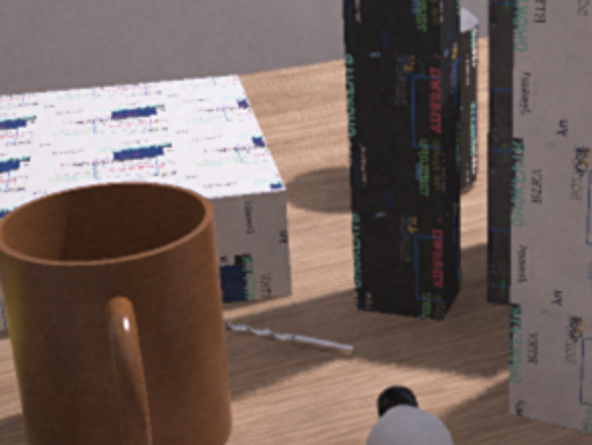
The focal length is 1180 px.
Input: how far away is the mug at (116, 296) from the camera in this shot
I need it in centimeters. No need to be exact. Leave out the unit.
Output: 44
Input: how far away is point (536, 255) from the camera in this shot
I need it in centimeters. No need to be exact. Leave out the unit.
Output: 47
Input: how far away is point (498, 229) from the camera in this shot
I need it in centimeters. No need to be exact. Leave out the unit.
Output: 58
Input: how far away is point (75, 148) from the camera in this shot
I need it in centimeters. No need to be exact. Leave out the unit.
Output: 67
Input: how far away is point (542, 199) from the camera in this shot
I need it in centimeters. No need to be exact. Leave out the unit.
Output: 46
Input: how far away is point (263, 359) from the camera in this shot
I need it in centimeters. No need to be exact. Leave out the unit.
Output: 56
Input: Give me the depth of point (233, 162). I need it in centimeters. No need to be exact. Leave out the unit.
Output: 64
